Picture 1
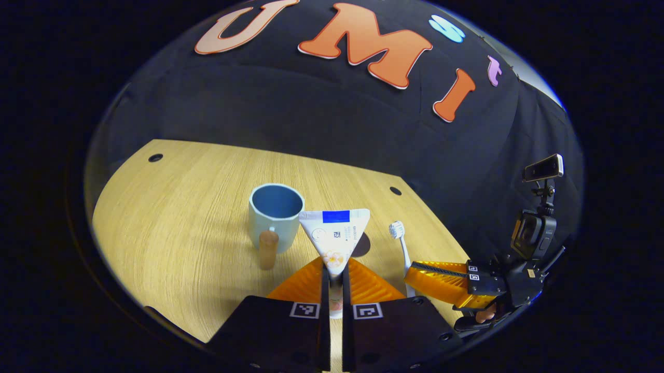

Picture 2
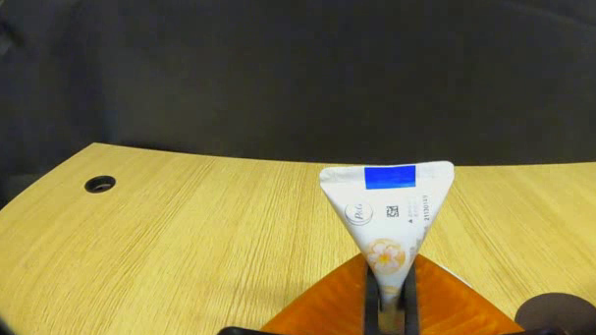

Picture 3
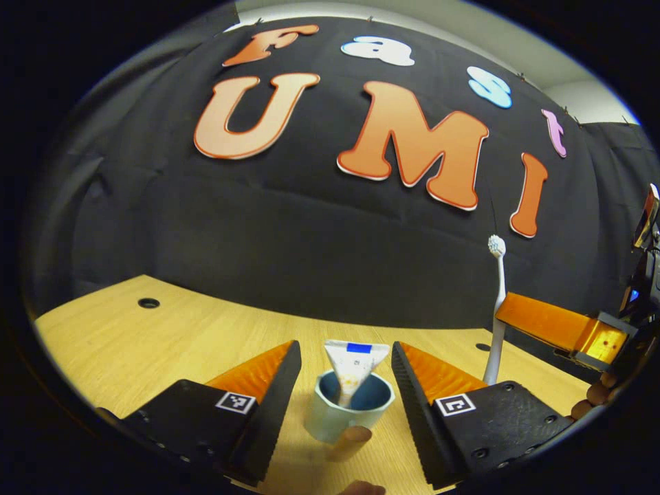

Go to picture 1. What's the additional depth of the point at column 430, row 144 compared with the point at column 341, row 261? 47.8cm.
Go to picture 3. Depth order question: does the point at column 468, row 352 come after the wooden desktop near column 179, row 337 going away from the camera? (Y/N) Y.
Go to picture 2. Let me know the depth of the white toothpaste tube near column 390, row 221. 11.0cm.
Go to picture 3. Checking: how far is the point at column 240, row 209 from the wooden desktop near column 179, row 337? 33.9cm.
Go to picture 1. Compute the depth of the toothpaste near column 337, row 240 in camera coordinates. 10.7cm.
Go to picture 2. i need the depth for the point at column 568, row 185 40.1cm.
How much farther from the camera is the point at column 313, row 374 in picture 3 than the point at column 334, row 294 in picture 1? 22.6cm.
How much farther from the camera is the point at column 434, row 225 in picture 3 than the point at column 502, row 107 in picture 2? 8.4cm.
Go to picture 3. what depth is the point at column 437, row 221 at 50.0cm.
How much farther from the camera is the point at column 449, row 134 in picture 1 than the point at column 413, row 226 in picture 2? 41.2cm.
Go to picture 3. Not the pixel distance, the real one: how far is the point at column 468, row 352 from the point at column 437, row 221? 40.8cm.
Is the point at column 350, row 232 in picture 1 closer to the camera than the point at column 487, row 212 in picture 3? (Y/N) Y.
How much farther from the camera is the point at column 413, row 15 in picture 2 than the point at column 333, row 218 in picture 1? 24.8cm.
